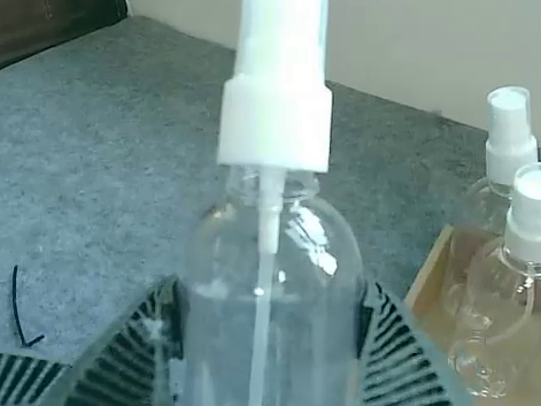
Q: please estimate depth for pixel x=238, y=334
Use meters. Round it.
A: 0.11 m
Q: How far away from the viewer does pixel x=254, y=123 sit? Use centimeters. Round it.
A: 10 cm
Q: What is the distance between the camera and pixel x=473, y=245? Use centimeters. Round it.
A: 28 cm
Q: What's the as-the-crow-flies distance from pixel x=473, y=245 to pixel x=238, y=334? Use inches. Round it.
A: 8 in
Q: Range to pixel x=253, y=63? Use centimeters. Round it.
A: 11 cm
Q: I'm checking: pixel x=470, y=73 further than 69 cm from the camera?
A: nope
